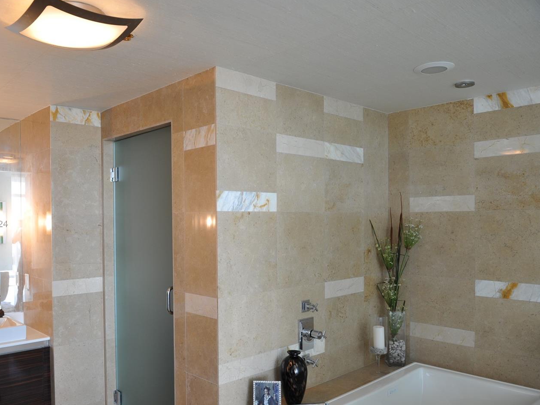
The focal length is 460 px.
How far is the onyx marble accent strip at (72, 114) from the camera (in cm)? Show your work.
Opposite edges: (50, 113), (100, 119)
True size ~ 36.3 cm
Size in the image = sqrt((100 - 50)**2 + (119 - 113)**2) = 50 px
Depth = focal length * true size / size in the image = 460 * 36.3 / 50 = 334.0 cm
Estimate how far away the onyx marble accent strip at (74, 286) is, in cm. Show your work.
Opposite edges: (52, 289), (102, 284)
True size ~ 35.9 cm
Size in the image = sqrt((102 - 52)**2 + (289 - 284)**2) = 50 px
Depth = focal length * true size / size in the image = 460 * 35.9 / 50 = 330.3 cm
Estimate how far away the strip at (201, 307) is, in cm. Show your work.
Opposite edges: (184, 302), (217, 308)
True size ~ 18.0 cm
Size in the image = sqrt((217 - 184)**2 + (308 - 302)**2) = 34 px
Depth = focal length * true size / size in the image = 460 * 18.0 / 34 = 243.5 cm
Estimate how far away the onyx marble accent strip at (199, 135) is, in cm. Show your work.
Opposite edges: (183, 140), (215, 134)
True size ~ 18.2 cm
Size in the image = sqrt((215 - 183)**2 + (140 - 134)**2) = 33 px
Depth = focal length * true size / size in the image = 460 * 18.2 / 33 = 253.7 cm
